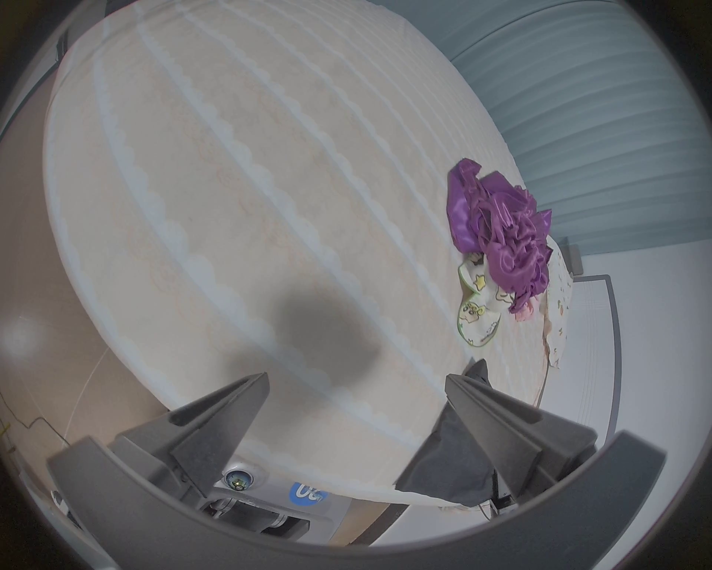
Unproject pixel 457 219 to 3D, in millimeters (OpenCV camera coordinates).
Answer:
(146, -93, 245)

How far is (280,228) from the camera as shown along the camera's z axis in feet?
0.439

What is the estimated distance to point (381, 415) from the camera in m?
0.168

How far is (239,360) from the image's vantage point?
11.1 cm

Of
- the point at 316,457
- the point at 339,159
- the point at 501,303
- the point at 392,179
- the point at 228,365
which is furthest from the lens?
the point at 501,303

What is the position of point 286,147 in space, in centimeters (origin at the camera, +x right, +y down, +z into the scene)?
(-5.9, -11.8, 13.8)

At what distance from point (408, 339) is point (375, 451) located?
0.126 m

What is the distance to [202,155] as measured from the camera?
0.102 meters

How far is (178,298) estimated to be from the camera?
95 mm

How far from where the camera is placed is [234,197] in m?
0.117

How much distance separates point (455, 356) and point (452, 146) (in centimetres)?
37.7

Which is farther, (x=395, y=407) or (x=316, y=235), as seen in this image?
(x=395, y=407)

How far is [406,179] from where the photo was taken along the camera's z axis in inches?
8.40

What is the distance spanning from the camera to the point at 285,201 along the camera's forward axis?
137 millimetres

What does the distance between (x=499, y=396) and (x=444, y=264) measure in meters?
0.202

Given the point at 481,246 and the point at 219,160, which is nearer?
the point at 219,160

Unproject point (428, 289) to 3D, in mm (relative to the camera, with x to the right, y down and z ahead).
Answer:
(85, 5, 215)

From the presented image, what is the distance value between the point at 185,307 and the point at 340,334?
114mm

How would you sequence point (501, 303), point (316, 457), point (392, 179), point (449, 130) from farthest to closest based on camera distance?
1. point (449, 130)
2. point (501, 303)
3. point (392, 179)
4. point (316, 457)

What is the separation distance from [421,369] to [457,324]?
3.58 inches

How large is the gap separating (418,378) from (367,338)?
9.0cm

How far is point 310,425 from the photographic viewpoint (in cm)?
13.2

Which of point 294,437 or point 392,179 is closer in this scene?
point 294,437
